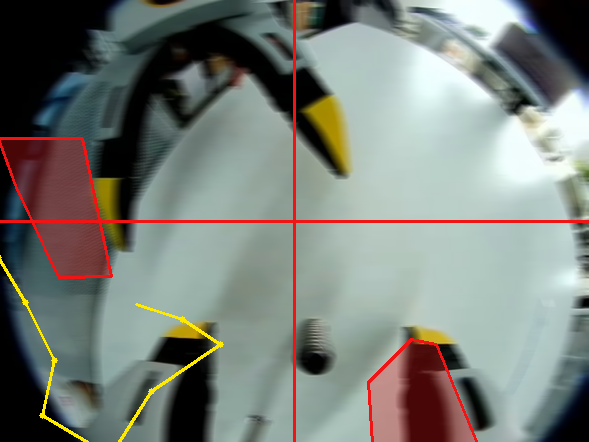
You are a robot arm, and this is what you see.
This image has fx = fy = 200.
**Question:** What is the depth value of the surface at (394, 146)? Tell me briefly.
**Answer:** That's 16.1 cm.

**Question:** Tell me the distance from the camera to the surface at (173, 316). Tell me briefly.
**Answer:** Close to 12.9 cm.

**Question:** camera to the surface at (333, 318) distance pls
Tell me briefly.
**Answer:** 13.0 cm, roughly.

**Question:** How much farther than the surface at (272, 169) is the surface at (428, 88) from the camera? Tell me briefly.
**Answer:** Roughly 3.4 cm.

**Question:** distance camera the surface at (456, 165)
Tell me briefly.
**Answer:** Around 15.7 cm.

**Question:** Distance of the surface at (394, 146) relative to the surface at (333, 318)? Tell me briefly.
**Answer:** 16.3 cm

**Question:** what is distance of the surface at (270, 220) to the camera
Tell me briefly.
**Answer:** The surface at (270, 220) sits about 14.6 cm away.

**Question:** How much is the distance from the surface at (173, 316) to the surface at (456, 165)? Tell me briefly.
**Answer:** roughly 31.8 cm

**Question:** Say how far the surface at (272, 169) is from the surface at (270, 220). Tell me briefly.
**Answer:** ~4.4 cm

